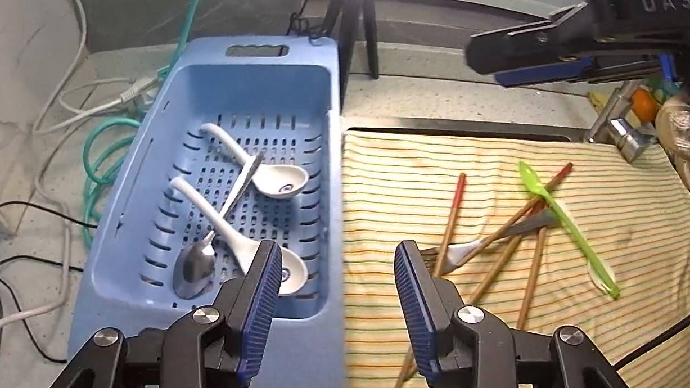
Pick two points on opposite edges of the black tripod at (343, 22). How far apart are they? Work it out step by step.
True span ≈ 6.8 cm
Endpoints: (321, 24), (376, 21)
Span in pixels = sqrt((376 - 321)^2 + (24 - 21)^2) = 55 px
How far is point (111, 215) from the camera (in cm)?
21.9
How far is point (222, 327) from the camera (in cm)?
7.5
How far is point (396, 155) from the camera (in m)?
0.342
